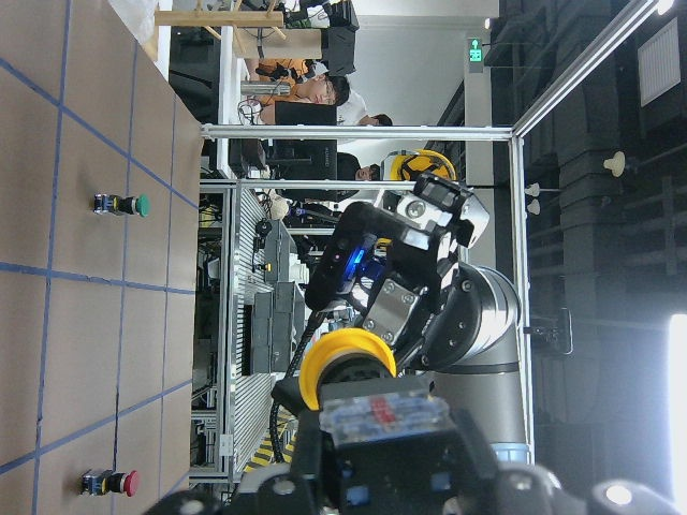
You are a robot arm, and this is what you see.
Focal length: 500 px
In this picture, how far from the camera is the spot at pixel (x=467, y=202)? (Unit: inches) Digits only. 10.4
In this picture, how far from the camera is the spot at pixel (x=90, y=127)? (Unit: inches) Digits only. 31.4
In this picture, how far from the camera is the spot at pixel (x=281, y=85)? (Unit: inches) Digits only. 100.5
